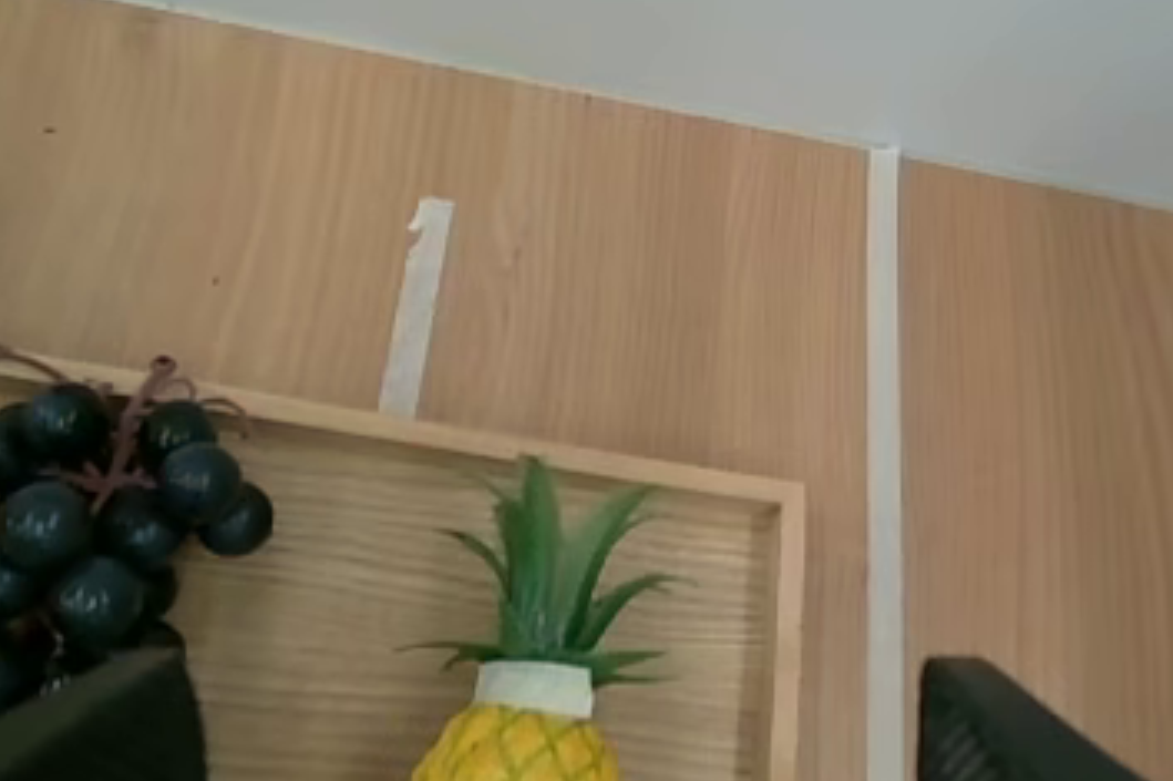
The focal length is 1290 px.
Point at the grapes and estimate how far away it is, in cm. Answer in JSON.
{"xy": [71, 546], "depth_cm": 30.7}
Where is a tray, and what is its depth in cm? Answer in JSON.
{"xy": [765, 546], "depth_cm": 41.0}
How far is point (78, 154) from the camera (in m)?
0.426
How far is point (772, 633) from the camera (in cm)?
38.8
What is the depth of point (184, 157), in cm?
43.4
